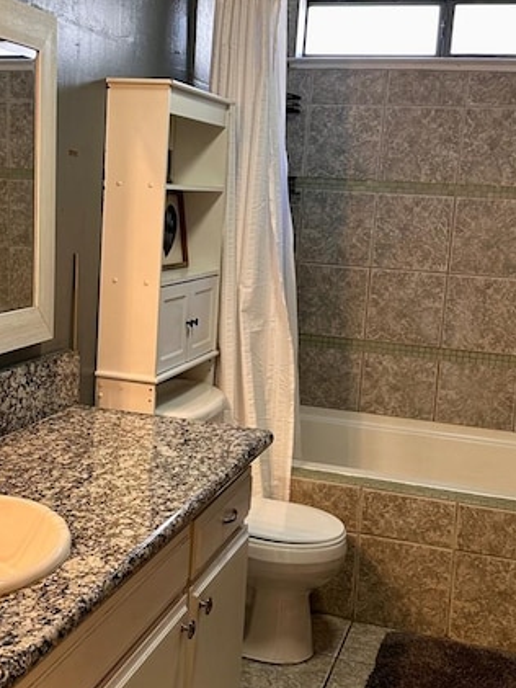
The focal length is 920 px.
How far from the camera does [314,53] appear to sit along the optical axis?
4.10 metres

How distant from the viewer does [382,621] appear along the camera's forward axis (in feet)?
10.4

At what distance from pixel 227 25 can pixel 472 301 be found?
1547mm

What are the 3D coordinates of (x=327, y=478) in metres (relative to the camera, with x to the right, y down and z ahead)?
(0.24, 0.46, 3.22)

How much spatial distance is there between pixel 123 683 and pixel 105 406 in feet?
3.72

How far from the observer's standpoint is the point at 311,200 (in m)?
4.05

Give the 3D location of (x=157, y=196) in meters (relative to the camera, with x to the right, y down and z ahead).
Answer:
(-0.28, -0.41, 2.57)

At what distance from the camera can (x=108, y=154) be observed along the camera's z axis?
2.58m

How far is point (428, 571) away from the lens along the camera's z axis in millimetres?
3125

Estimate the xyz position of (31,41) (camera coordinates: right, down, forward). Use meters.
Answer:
(-0.53, -0.71, 2.11)

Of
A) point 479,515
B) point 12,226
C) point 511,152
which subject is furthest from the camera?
point 511,152

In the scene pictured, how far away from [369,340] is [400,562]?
3.84 feet

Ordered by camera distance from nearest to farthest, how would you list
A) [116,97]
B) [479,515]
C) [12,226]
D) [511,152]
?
[12,226] → [116,97] → [479,515] → [511,152]

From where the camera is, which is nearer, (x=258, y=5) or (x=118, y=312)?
(x=118, y=312)

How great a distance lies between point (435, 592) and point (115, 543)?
184cm

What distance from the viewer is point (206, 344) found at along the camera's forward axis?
10.2 ft

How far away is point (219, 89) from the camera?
3.18m

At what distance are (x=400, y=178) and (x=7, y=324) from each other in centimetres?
227

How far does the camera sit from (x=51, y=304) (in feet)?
7.61

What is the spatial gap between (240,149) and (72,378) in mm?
1108

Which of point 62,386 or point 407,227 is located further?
point 407,227

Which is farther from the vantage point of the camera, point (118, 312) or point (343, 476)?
point (343, 476)

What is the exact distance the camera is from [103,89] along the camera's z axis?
2.53 meters
